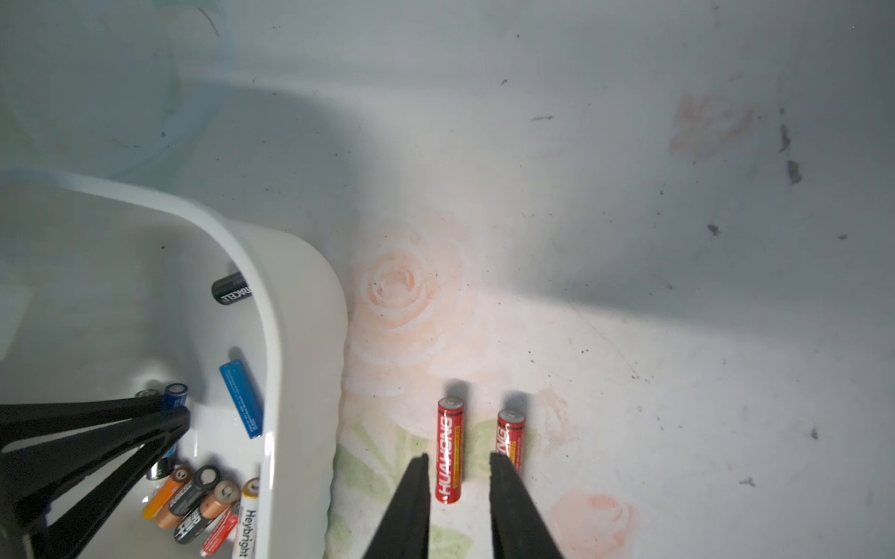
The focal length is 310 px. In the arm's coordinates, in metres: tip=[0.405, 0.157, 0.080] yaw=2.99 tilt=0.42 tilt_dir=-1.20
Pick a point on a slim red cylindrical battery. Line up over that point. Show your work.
Slim red cylindrical battery: at (449, 404)
Where the gripper would land: (478, 379)
Gap right in the image ~ -0.015 m
Gap up in the image ~ -0.010 m
Image right, in the arm's axes = (cos(yaw), sin(yaw)) = (cos(2.99), sin(2.99)) = (-0.989, 0.151)
Image up, in the arm's axes = (-sin(yaw), cos(yaw)) = (-0.151, -0.989)
Move = gap right * image right + gap up * image up = -0.015 * (-0.989, 0.151) + (-0.010) * (-0.151, -0.989) = (0.016, 0.008) m
Target = tip + move = (0.405, 0.157) + (0.016, 0.008) = (0.421, 0.165) m
Distance to move = sqrt(0.016**2 + 0.008**2) = 0.018 m
Lined up before the move (within 0.02 m)? 0.018 < 0.02, so yes
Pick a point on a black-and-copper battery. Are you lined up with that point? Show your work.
Black-and-copper battery: at (225, 494)
Where the gripper would land: (478, 379)
Gap right in the image ~ -0.158 m
Gap up in the image ~ -0.080 m
Image right, in the arm's axes = (cos(yaw), sin(yaw)) = (cos(2.99), sin(2.99)) = (-0.989, 0.151)
Image up, in the arm's axes = (-sin(yaw), cos(yaw)) = (-0.151, -0.989)
Move = gap right * image right + gap up * image up = -0.158 * (-0.989, 0.151) + (-0.080) * (-0.151, -0.989) = (0.168, 0.055) m
Target = tip + move = (0.405, 0.157) + (0.168, 0.055) = (0.573, 0.212) m
Distance to move = sqrt(0.168**2 + 0.055**2) = 0.177 m
Lined up (within 0.02 m)? 0.177 >= 0.02, so no
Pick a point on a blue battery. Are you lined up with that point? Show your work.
Blue battery: at (234, 375)
Where the gripper would land: (478, 379)
Gap right in the image ~ -0.142 m
Gap up in the image ~ -0.006 m
Image right, in the arm's axes = (cos(yaw), sin(yaw)) = (cos(2.99), sin(2.99)) = (-0.989, 0.151)
Image up, in the arm's axes = (-sin(yaw), cos(yaw)) = (-0.151, -0.989)
Move = gap right * image right + gap up * image up = -0.142 * (-0.989, 0.151) + (-0.006) * (-0.151, -0.989) = (0.141, -0.016) m
Target = tip + move = (0.405, 0.157) + (0.141, -0.016) = (0.546, 0.141) m
Distance to move = sqrt(0.141**2 + (-0.016)**2) = 0.142 m
Lined up (within 0.02 m)? 0.142 >= 0.02, so no
